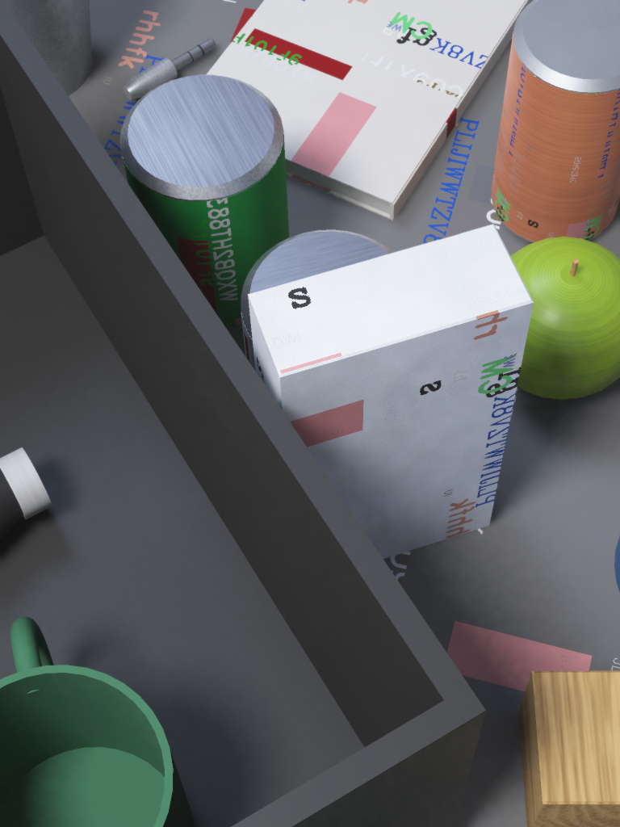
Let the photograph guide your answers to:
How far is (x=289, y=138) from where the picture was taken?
768 mm

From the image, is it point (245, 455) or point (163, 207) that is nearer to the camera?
point (245, 455)

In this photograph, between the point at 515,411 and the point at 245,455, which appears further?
the point at 515,411

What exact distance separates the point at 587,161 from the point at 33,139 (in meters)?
0.258

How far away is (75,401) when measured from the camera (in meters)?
0.701

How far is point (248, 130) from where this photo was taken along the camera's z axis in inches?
25.42

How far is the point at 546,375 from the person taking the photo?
2.155ft

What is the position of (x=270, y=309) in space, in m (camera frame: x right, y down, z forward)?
(-0.014, -0.037, 0.509)

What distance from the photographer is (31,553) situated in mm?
660

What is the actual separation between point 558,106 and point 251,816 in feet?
1.203

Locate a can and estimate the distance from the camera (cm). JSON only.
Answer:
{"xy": [210, 178], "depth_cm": 63.2}

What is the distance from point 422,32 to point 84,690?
0.436m

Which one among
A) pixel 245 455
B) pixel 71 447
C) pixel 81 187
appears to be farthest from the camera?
pixel 71 447

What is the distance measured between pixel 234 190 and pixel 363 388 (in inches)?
5.98

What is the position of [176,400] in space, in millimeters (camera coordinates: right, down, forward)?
(-58, -6, 627)

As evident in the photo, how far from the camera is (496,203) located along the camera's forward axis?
74.8 centimetres

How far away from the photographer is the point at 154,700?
624mm

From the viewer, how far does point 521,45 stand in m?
0.655
